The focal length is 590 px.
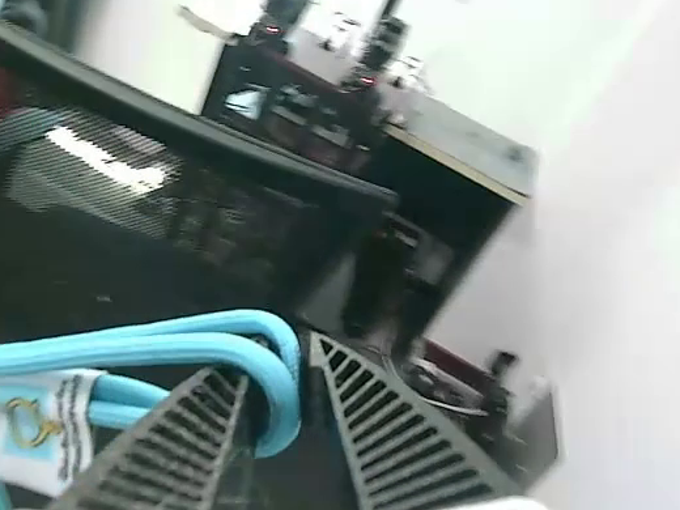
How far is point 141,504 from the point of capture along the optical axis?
0.084 meters

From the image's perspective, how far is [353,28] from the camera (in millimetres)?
1785

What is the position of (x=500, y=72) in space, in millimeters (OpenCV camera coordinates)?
(452, -516, 1678)

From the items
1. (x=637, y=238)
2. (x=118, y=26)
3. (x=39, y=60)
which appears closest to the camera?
(x=39, y=60)

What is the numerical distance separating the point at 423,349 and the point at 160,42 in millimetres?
1402

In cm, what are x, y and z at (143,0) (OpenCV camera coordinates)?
(-68.1, -88.0, 203.8)

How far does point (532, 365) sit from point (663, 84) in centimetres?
73.9

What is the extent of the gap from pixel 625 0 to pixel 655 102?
30.9 cm

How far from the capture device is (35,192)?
61.0cm

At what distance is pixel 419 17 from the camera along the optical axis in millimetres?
1705

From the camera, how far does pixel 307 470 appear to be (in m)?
0.491

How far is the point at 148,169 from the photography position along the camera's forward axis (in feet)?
1.860

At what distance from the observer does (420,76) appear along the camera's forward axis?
1756mm

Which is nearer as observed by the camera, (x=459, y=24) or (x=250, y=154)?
(x=250, y=154)

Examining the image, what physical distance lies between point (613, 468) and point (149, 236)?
870 millimetres

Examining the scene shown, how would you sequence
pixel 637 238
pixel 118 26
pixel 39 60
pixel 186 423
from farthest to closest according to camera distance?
pixel 118 26 > pixel 637 238 > pixel 39 60 > pixel 186 423

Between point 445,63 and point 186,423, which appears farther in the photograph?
point 445,63

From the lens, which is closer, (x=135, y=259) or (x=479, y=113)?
(x=135, y=259)

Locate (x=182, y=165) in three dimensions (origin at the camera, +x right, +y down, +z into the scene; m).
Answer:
(-0.148, -0.084, 0.555)

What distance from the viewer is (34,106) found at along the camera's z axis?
0.533 meters

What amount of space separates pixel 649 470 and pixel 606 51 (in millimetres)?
1096

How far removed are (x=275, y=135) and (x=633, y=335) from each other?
0.877 metres

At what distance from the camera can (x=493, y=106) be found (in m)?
1.714
